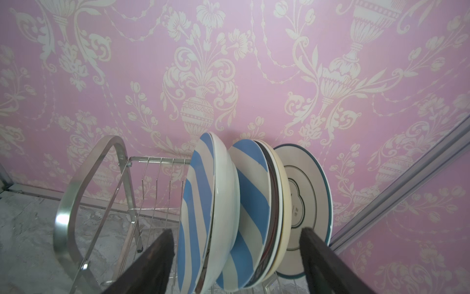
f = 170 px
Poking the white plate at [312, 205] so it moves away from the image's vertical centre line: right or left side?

Left

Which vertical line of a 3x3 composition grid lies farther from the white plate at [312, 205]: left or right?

Left

